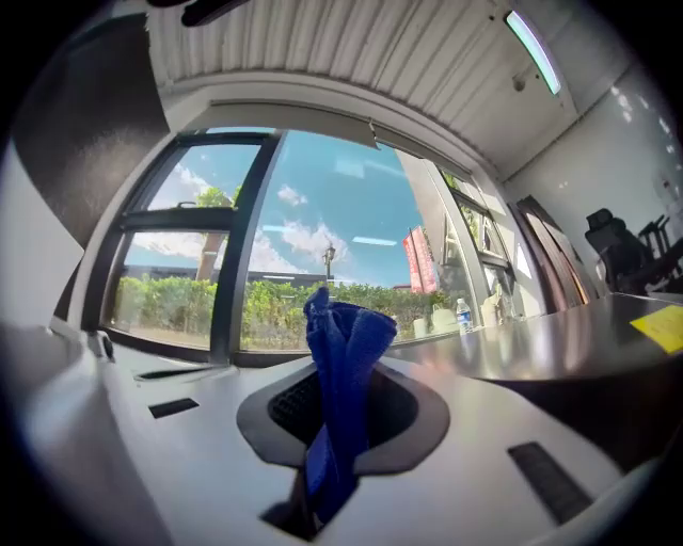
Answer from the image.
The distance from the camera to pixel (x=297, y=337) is 27.4 inches.
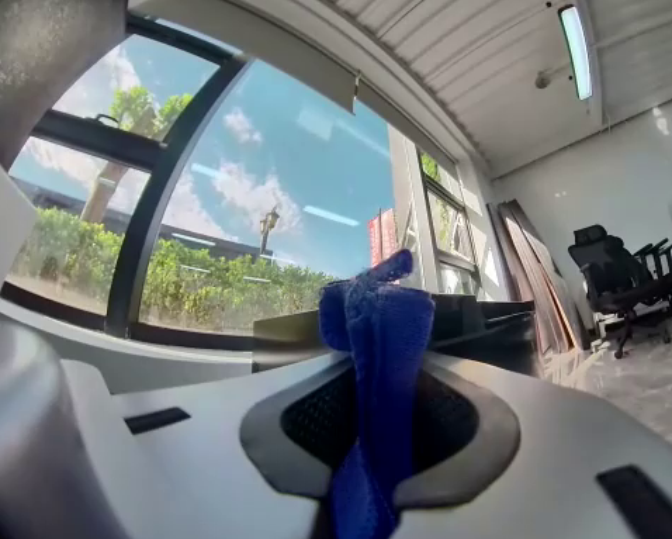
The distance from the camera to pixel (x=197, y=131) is 30.6 inches.
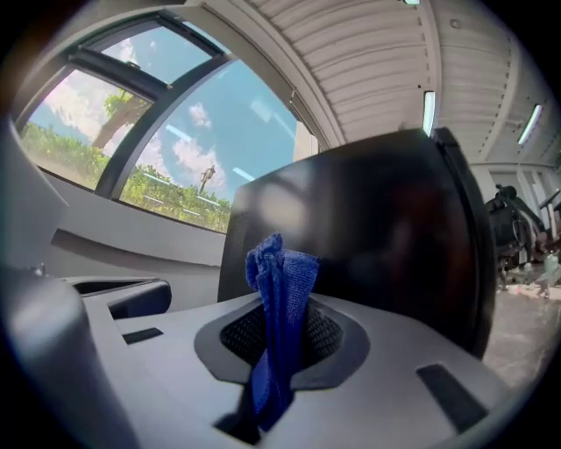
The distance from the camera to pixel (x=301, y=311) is 3.0 inches.
